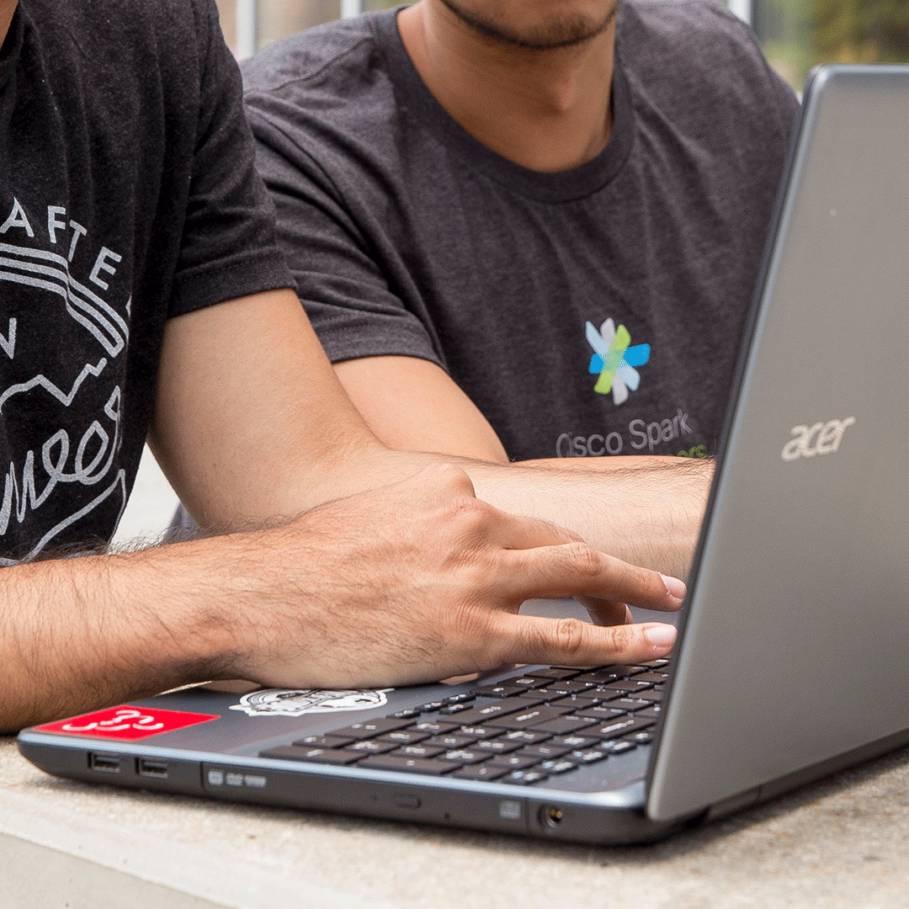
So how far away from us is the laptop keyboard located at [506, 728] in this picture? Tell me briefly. It's roughly 68.2 centimetres from the lens.
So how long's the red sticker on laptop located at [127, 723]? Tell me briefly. My estimate is 7.3 centimetres.
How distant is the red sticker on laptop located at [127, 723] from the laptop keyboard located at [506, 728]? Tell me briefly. approx 15.7 centimetres
